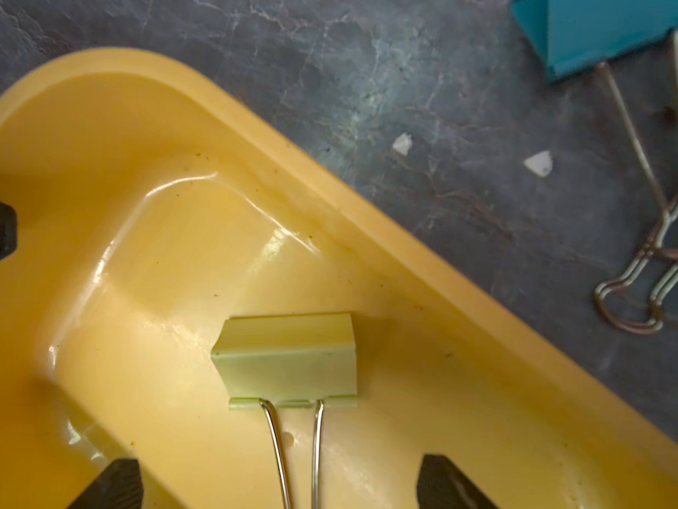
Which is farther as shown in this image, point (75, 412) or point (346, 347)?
point (75, 412)

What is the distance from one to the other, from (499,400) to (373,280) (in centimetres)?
6.1

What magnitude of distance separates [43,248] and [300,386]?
0.11m

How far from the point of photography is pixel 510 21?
0.500 ft

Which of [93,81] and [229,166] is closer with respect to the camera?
[93,81]

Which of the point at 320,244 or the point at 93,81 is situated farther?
the point at 320,244

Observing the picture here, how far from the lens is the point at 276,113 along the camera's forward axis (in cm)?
15.2

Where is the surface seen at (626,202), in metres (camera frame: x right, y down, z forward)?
(0.099, -0.016, 0.153)

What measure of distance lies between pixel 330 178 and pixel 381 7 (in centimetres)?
10.0

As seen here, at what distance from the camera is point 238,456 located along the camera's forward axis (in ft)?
0.49

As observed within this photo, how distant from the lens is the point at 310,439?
14.9cm

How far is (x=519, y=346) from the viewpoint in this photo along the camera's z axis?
8.4 centimetres

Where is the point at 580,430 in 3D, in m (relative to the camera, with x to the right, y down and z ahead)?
(0.082, 0.057, 0.144)

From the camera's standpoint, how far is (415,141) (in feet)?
0.50

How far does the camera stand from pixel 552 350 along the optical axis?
0.274 ft

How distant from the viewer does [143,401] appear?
0.15 metres

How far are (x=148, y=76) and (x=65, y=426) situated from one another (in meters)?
0.15

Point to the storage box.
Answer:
(439, 299)
